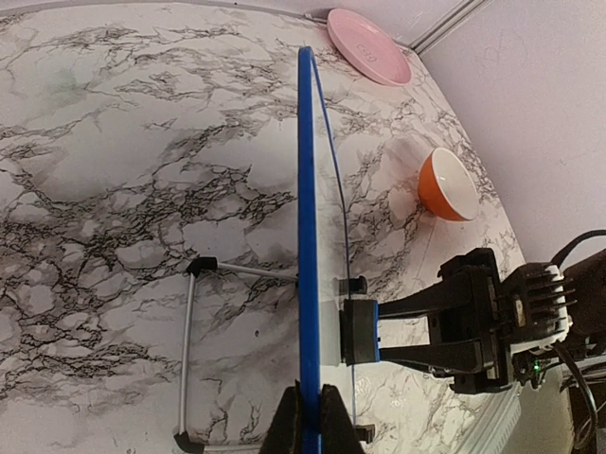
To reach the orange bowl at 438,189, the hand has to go right.
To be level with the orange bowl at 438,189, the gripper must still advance 0.32 m.
